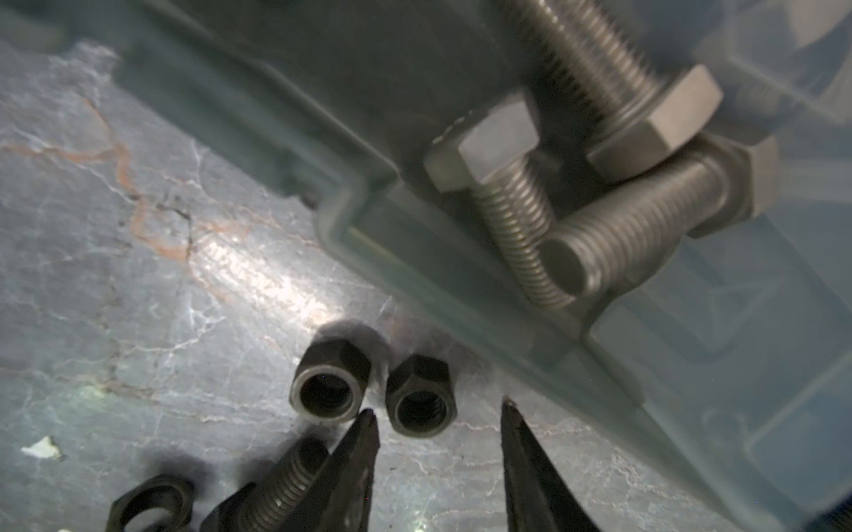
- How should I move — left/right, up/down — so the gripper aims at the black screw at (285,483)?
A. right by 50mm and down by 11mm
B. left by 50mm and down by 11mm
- B.
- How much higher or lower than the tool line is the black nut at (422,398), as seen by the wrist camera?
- up by 5mm
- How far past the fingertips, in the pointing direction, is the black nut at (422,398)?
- 7mm
